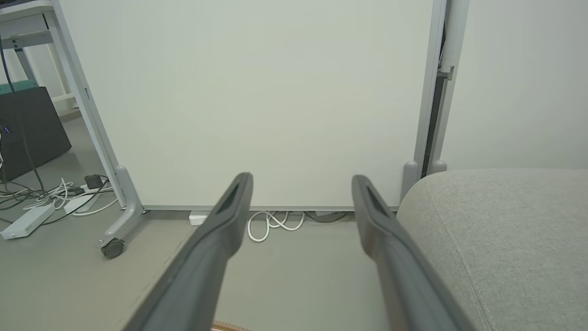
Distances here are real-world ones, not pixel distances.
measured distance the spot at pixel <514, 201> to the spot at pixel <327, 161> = 48.3 centimetres
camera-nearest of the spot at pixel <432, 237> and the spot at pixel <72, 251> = the spot at pixel <432, 237>
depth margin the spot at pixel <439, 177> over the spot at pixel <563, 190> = 11.9 centimetres
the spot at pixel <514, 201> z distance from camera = 33.3 centimetres
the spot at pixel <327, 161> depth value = 76.5 centimetres
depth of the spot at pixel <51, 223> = 103.8 centimetres
